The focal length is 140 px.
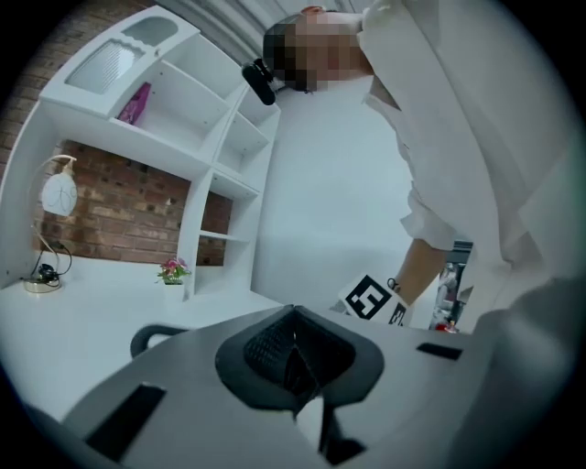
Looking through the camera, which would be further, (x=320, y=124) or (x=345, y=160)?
(x=320, y=124)

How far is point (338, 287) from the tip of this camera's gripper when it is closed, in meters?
0.55

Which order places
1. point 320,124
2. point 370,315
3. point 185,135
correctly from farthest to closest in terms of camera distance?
point 320,124 > point 185,135 > point 370,315

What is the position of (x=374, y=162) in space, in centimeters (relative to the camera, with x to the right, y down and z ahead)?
(39.0, -34.9, 56.3)

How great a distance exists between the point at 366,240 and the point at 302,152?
62.9 cm

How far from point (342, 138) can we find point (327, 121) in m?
0.20

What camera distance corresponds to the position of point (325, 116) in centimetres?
72.4

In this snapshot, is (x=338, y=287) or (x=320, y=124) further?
(x=320, y=124)

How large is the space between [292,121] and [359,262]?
1.05 m

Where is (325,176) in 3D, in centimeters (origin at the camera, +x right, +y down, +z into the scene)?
(16.9, -31.0, 68.4)

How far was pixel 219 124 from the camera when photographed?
491mm

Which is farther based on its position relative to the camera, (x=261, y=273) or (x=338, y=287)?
(x=261, y=273)

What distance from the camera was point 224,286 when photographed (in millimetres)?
687

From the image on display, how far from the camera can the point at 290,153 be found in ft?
2.68

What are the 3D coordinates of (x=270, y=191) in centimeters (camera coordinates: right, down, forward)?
(-14.6, -27.9, 85.6)

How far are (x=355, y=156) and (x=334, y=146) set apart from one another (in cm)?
14.3

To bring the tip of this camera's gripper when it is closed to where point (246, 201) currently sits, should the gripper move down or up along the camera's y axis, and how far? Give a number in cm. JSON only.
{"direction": "up", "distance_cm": 22.4}

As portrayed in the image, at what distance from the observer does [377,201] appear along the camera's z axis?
0.55 m

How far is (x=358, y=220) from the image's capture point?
580mm

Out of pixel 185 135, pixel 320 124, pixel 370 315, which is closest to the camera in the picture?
pixel 370 315

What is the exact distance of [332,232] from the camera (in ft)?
2.08

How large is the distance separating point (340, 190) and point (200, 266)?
889mm

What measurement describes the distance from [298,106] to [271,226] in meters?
0.96

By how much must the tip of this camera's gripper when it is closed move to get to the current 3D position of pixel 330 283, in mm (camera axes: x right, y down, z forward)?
(165, 169, 497)

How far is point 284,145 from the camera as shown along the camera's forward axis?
2.814 ft

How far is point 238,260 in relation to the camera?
0.65 meters

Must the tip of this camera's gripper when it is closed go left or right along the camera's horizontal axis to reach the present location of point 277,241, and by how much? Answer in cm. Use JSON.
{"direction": "left", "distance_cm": 9.6}
